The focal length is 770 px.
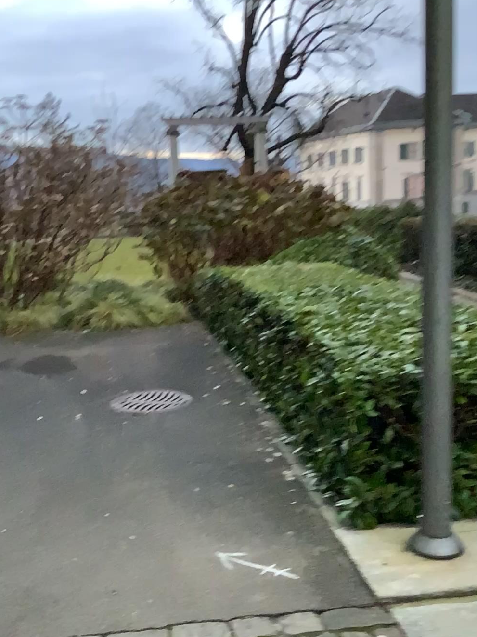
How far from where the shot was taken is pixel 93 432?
487 centimetres

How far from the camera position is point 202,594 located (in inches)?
112

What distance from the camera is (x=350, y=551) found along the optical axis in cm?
315

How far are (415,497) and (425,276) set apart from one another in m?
1.07

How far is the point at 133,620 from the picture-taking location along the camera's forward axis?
2.69 meters

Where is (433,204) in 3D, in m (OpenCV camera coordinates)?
(0.71, -0.41, 2.87)

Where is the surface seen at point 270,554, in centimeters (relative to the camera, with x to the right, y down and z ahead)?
(13, 98, 315)

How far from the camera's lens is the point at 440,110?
2.73 m

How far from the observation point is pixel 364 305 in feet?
15.4

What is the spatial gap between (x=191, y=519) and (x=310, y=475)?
738mm

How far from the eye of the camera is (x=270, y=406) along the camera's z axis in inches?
192

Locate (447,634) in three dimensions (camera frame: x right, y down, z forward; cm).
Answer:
(70, 107, 259)

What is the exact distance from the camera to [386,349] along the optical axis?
12.5ft

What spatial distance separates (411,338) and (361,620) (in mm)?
1604

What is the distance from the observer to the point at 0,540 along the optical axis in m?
3.34
